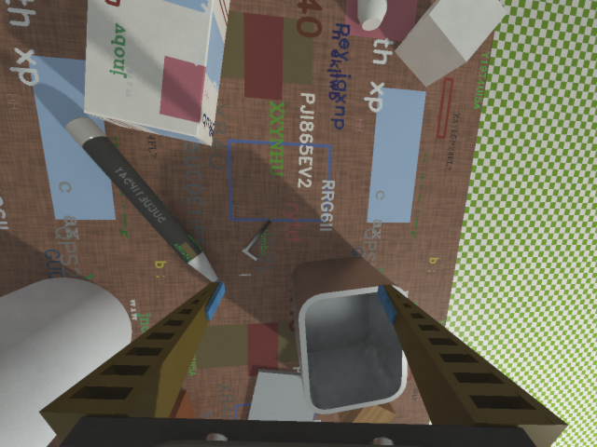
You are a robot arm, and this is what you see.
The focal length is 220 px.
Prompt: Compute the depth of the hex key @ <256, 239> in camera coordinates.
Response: Around 17.6 cm.

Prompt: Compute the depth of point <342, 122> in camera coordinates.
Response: Around 17.2 cm.

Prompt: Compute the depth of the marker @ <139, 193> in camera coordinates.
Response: Around 15.0 cm.

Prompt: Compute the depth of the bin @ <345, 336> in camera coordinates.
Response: Around 20.5 cm.

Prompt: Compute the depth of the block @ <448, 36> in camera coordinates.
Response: Around 13.5 cm.

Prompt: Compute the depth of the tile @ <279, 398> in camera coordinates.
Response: Around 20.7 cm.

